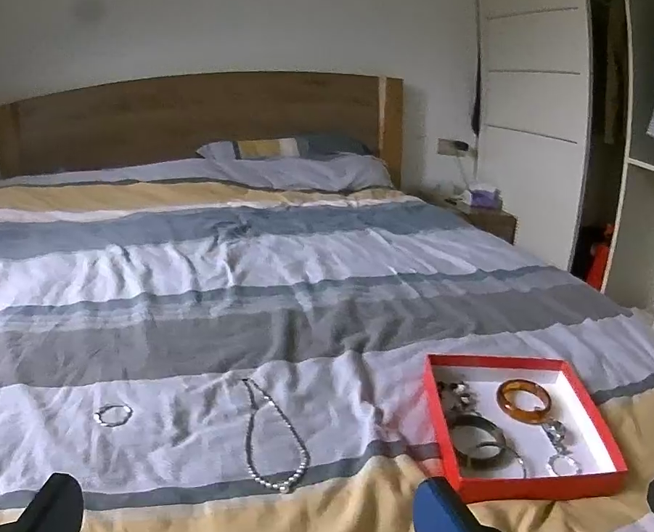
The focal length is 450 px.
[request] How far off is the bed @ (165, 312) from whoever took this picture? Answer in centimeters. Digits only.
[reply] 67.3
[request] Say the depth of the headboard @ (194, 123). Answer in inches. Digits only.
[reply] 71.3
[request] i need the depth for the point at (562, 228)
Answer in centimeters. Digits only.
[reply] 175.4
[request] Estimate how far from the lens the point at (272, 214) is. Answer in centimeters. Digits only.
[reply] 133.0
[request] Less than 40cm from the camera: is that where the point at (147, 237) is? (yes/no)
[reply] No
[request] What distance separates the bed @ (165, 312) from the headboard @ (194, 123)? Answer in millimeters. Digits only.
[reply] 1367
